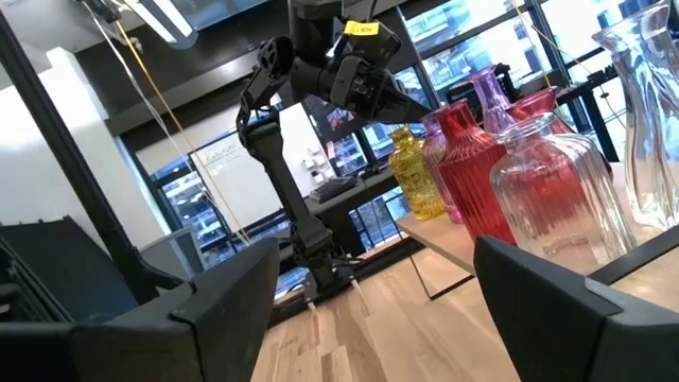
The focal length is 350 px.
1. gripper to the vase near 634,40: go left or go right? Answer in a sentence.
Horizontally, the vase near 634,40 is offset from the gripper to the right.
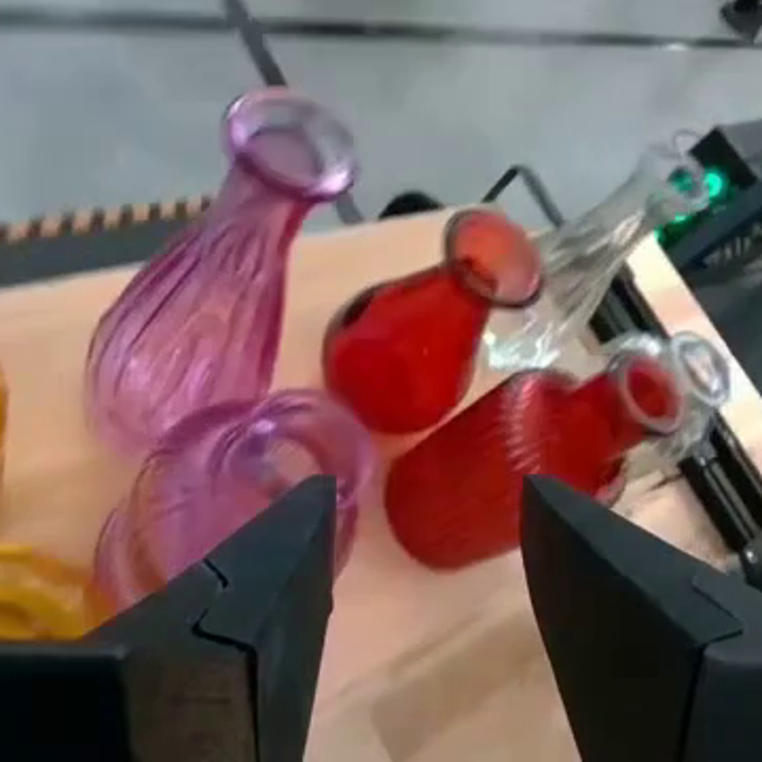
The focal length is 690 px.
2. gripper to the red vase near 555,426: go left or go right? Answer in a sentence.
Horizontally, the red vase near 555,426 is offset from the gripper to the right.
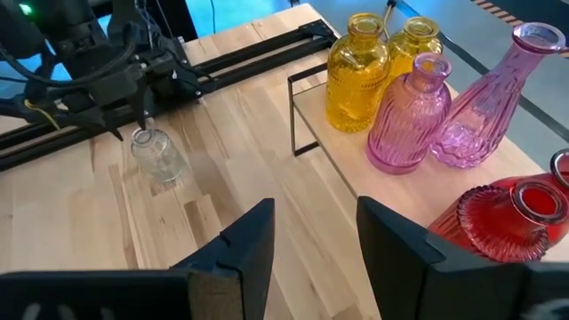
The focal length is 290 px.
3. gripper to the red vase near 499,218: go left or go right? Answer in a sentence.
Horizontally, the red vase near 499,218 is offset from the gripper to the right.
